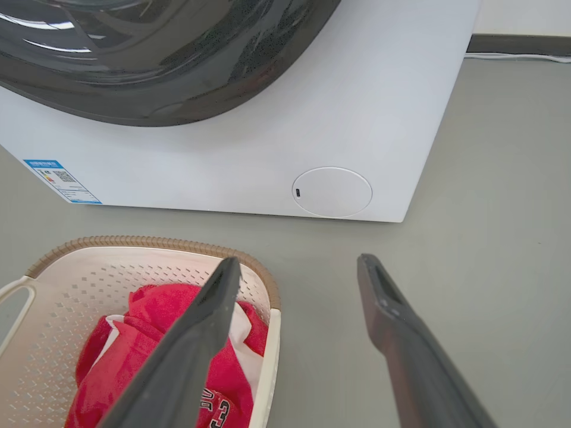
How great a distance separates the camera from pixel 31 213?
60.4 cm

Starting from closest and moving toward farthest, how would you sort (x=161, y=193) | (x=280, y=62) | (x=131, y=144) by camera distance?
(x=280, y=62) < (x=131, y=144) < (x=161, y=193)

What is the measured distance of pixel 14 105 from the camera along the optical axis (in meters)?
0.29

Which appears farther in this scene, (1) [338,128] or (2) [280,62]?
(1) [338,128]

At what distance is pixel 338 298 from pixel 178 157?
269 millimetres

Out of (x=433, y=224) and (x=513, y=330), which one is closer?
(x=513, y=330)

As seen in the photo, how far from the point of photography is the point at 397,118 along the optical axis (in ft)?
0.70

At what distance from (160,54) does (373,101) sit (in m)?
0.15

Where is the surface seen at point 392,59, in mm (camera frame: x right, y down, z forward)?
(67, -97, 179)

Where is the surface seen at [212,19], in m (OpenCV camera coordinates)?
(-0.041, -0.110, 0.161)

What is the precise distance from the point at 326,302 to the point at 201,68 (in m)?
0.32

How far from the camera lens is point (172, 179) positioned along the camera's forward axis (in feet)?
1.15

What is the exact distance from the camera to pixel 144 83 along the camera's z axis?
0.21 m

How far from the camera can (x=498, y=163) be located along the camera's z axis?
0.47 meters

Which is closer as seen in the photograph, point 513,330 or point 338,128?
point 338,128

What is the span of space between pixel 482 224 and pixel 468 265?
7.5 cm

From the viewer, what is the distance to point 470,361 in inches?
12.81

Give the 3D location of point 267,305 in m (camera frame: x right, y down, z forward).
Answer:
(-0.018, 0.094, 0.297)

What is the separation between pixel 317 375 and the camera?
0.35m

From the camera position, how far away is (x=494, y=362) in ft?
1.05

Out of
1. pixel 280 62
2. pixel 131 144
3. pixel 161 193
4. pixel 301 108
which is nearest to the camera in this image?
pixel 280 62

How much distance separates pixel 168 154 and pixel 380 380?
349 mm

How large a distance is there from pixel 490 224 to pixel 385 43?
0.37 metres
